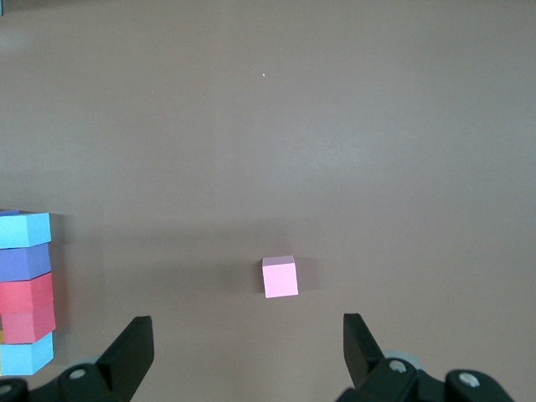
<question>Which direction, as seen by the camera, would carry the purple block near (27, 263) toward the pink block near (278, 268) rather than away from it: left or right?</question>
<answer>Right</answer>
<question>Suppose a half-photo thumbnail must exclude the red block near (21, 296). Which half, left or right, should it show?</question>
<answer>Right</answer>
<question>Once the picture is rotated 180 degrees, which would have the larger top-origin y pixel value, the red block near (21, 296) or the blue block near (25, 229)?</question>
<answer>The blue block</answer>
<question>The purple block near (27, 263) lands on which side, right or left, if the image is flipped side-to-side?</question>
<answer>Right</answer>
<question>If the arm must stay on the far side of the pink block near (278, 268) from the red block near (21, 296), which side of the pink block near (278, 268) should it be on, right or left?</question>
<answer>Right</answer>
